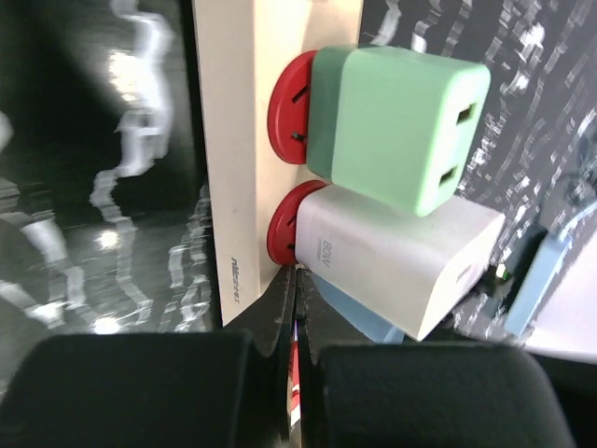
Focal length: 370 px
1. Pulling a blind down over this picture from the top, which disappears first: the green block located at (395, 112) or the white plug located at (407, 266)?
The green block.
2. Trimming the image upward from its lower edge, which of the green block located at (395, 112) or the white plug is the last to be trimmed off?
The green block.
